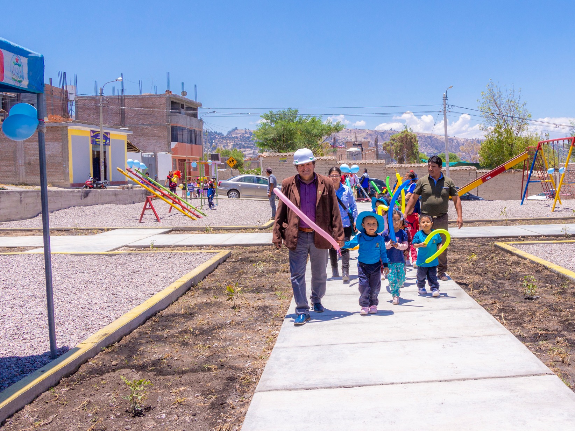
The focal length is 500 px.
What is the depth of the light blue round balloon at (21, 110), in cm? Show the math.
Edges: (10, 108), (37, 111)
True size ≈ 22.0 cm
Apparent size = √((37 - 10)² + (111 - 108)²) = 27 px
Distance = focal length × true size / apparent size = 500 × 22.0 / 27 = 407.4 cm
